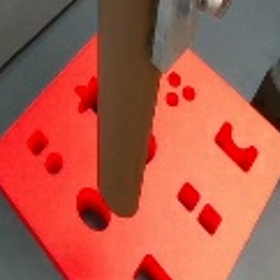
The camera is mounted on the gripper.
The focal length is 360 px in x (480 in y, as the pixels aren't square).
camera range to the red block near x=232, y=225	360 mm
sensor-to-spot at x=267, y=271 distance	400 mm
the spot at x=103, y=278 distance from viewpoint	331 mm
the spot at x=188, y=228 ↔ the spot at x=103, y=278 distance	87 mm
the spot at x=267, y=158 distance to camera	388 mm
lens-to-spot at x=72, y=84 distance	394 mm
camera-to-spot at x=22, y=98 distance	436 mm
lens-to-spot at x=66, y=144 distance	370 mm
